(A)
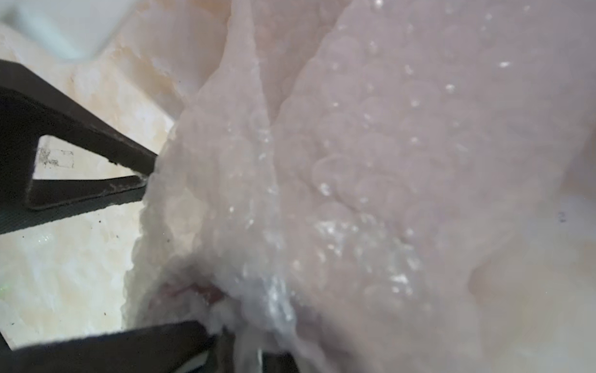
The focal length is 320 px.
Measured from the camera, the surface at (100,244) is 222 mm away.
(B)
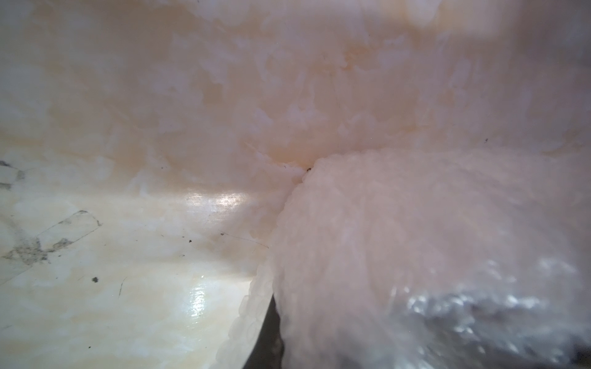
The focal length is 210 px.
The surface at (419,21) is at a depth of 109 mm.
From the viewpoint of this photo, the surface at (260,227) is 133 mm away.
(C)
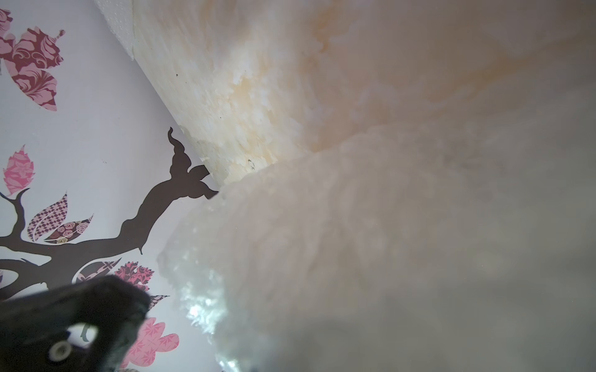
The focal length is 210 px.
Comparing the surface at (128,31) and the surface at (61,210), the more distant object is the surface at (61,210).
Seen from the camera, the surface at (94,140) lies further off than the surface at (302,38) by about 329 mm.
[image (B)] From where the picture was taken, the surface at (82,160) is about 96 mm away.
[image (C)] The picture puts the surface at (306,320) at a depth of 63 mm.
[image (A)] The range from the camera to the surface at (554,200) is 132 mm.
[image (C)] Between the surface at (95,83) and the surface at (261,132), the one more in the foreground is the surface at (261,132).
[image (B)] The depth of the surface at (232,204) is 122 mm.
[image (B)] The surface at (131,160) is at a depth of 101 mm.
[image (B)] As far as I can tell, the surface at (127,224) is 112 mm from the camera.
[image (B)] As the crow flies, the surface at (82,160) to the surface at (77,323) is 103 mm.
